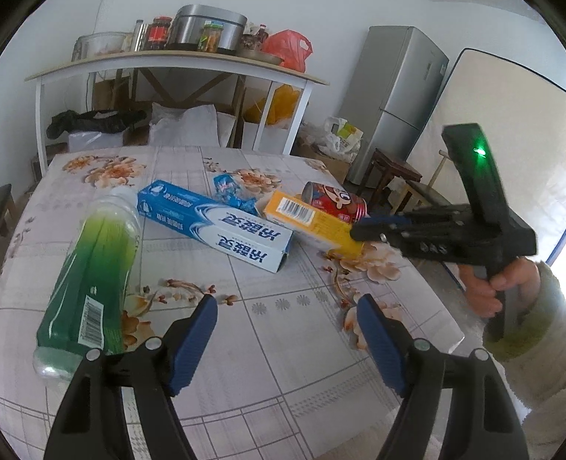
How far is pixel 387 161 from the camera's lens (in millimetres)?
1364

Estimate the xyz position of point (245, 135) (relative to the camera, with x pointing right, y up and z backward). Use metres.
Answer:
(-0.263, 0.673, -1.499)

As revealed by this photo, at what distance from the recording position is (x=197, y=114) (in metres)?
1.097

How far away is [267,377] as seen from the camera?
5.98 inches

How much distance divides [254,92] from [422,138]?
4.854 ft

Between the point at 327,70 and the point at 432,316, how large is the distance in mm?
2178

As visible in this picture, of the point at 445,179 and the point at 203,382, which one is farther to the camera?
the point at 445,179

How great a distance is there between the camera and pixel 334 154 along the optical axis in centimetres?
149.3

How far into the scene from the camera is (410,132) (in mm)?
1639

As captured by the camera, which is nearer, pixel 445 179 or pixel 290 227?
pixel 290 227

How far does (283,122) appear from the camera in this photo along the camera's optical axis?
160.4cm

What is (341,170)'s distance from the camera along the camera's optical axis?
1553 millimetres

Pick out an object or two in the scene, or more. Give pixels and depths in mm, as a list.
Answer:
- small blue wrapper [228,189]: 302 mm
- table [291,369]: 162 mm
- blue toothpaste box [214,226]: 232 mm
- red can [336,202]: 308 mm
- green plastic bottle [91,273]: 108 mm

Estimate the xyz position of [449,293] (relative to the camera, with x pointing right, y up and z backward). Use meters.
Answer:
(1.059, -0.386, -1.124)

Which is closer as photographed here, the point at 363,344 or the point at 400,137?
the point at 363,344

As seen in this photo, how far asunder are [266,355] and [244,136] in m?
1.562

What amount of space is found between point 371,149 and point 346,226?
173.4 cm

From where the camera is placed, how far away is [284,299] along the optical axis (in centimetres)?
22.3
